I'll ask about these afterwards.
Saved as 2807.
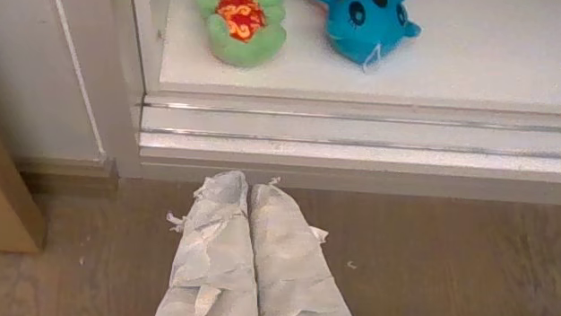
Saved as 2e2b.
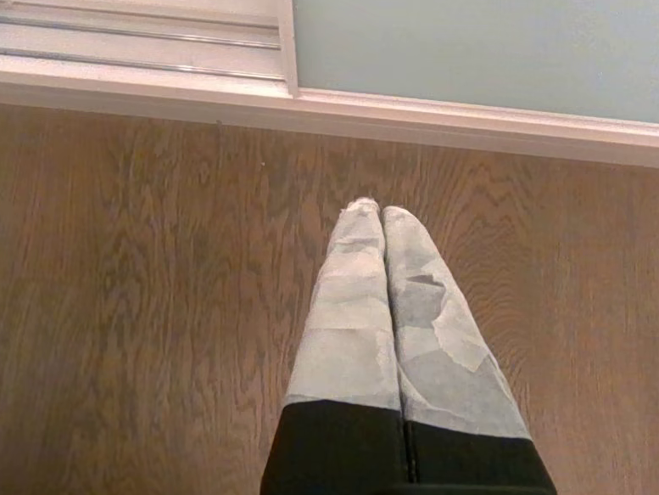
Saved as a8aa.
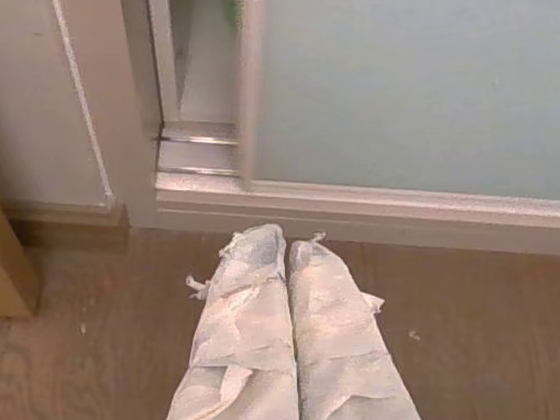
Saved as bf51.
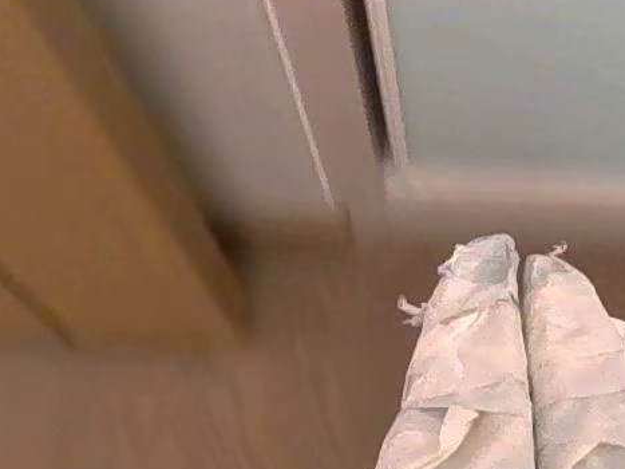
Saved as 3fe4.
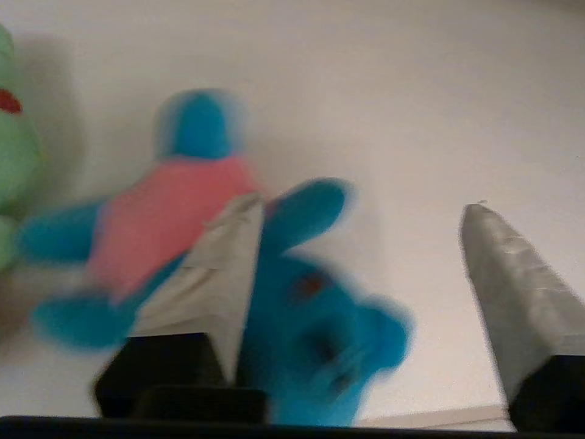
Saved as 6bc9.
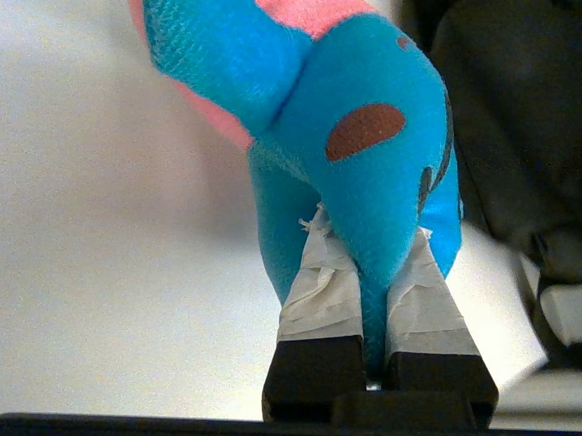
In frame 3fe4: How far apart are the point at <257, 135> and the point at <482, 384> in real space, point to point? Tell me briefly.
roughly 240 millimetres
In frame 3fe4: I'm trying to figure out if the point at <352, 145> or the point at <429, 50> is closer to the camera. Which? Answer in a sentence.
I'd say the point at <352, 145>.
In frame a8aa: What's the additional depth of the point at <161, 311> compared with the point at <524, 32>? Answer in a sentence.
That's about 183 millimetres.
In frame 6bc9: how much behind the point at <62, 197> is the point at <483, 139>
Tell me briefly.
146 millimetres farther.
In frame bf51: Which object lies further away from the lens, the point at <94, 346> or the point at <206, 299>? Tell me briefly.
The point at <94, 346>, I'd say.
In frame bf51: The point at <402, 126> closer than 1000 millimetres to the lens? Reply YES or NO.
YES.
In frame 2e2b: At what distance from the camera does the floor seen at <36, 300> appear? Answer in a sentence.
It's 641 millimetres away.
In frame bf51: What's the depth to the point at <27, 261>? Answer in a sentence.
The point at <27, 261> sits about 662 millimetres away.
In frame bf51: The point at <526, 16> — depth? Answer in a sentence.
The point at <526, 16> sits about 579 millimetres away.
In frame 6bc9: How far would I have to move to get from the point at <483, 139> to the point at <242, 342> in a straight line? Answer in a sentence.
It's about 274 millimetres.
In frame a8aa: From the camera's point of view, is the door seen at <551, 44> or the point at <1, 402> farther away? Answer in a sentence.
The point at <1, 402> is the farther one.
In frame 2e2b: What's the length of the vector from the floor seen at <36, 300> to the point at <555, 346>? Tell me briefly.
Best guess: 622 millimetres.
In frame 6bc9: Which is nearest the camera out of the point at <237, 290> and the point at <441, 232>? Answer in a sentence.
The point at <441, 232> is closer.
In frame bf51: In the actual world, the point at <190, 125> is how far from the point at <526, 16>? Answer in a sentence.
It's about 264 millimetres.
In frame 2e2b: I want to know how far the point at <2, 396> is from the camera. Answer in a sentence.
The point at <2, 396> sits about 616 millimetres away.
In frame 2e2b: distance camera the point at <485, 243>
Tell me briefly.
Estimated at 676 millimetres.
